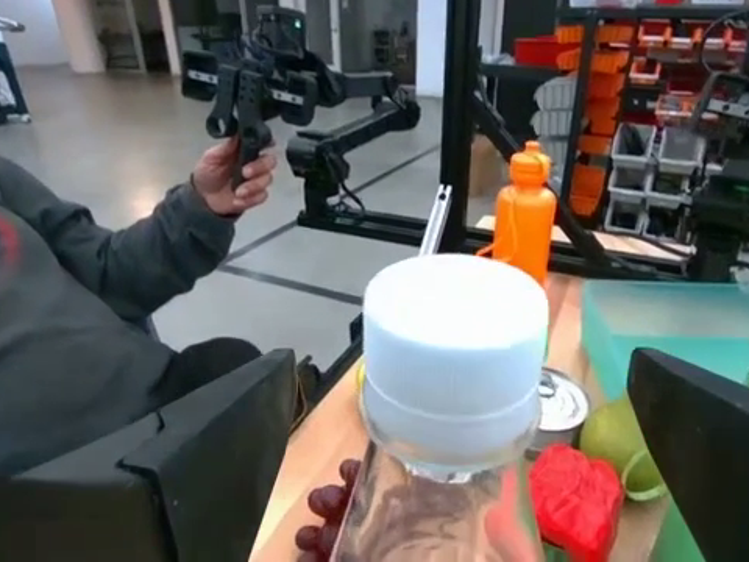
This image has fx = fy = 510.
To line the gripper up with the bottle at x=448, y=389, it needs to move 0.5 cm left.
